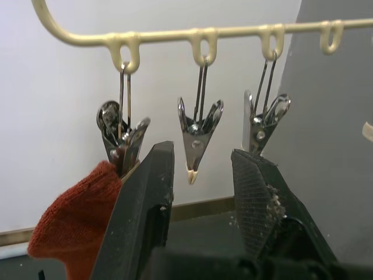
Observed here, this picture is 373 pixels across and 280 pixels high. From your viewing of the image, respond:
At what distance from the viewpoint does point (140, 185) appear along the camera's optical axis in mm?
70

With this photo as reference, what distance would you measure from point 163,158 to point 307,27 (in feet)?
0.60

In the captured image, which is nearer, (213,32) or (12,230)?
(213,32)

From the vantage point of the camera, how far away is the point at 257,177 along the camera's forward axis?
78 mm

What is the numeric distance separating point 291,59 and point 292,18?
0.11 meters

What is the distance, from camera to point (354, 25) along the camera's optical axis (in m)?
0.19

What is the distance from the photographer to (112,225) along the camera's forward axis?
0.204 feet

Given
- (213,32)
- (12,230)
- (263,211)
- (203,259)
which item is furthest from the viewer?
(12,230)

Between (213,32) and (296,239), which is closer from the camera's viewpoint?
(296,239)

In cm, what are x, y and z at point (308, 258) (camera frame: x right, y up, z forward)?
(3.3, -3.2, 6.1)

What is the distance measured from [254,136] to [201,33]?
110 mm

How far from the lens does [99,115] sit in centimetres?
14.9

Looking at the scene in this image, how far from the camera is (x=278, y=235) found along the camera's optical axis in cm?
6.4

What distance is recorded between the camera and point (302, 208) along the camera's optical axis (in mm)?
67

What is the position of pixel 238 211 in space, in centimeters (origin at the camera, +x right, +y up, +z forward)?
(2.0, -2.8, 8.9)

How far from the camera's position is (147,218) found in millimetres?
61

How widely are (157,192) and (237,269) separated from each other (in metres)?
0.03

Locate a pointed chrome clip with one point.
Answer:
[197, 137]
